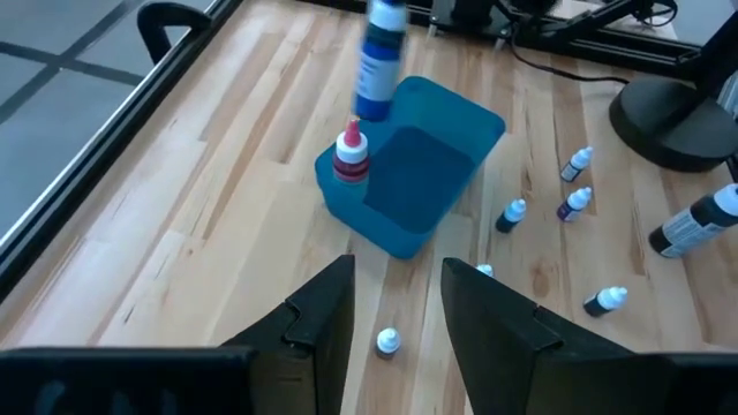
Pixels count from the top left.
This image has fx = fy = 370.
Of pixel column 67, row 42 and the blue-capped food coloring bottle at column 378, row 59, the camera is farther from pixel column 67, row 42.
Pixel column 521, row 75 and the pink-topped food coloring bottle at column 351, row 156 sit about 14.5 in from each other.
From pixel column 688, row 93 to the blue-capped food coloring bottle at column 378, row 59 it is 19.3 in.
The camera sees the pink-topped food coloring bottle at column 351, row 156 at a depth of 12.5 in.
